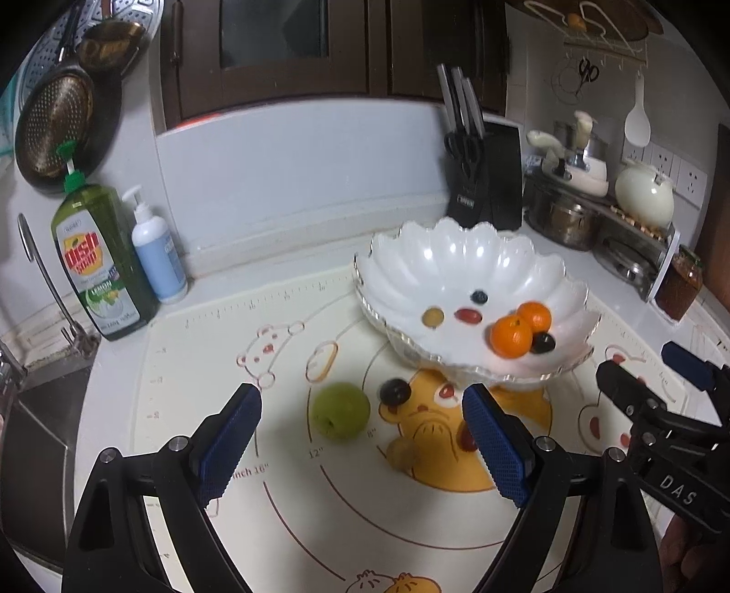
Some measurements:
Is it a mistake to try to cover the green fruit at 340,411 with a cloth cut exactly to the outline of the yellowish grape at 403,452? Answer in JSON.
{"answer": "yes"}

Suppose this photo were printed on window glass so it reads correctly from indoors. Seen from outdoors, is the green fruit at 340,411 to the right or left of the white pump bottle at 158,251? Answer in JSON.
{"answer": "left"}

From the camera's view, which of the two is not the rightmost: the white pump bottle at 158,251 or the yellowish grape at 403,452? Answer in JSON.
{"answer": "the white pump bottle"}

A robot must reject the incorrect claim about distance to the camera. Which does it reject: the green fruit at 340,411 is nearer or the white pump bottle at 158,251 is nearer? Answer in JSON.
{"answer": "the white pump bottle is nearer"}

